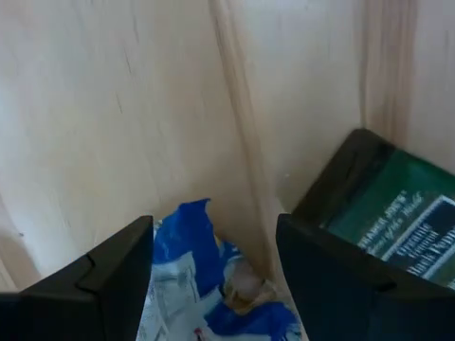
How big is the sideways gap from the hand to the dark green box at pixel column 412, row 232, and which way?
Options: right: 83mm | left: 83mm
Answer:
right: 83mm
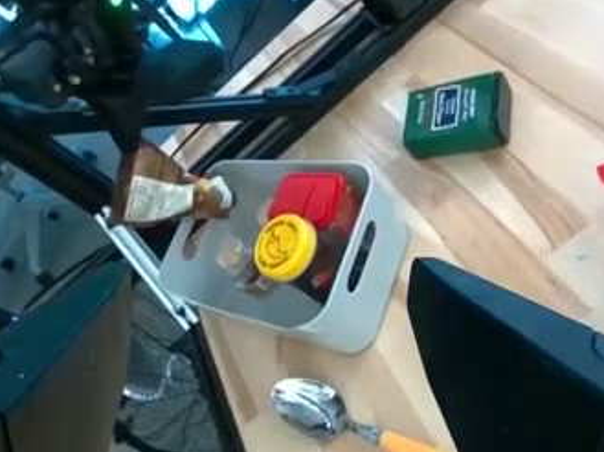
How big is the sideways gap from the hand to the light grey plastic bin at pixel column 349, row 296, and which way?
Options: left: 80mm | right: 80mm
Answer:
right: 80mm
